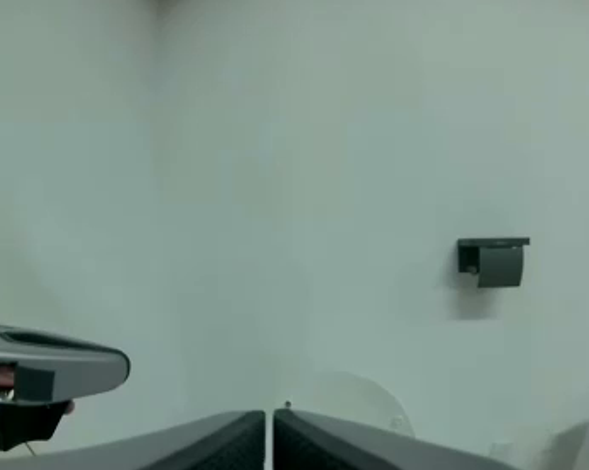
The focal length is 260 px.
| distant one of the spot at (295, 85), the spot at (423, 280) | The spot at (295, 85). |
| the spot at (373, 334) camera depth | 73.4 cm. |
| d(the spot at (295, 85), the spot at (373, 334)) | 83.3 cm. |
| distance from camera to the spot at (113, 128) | 73.3 cm. |
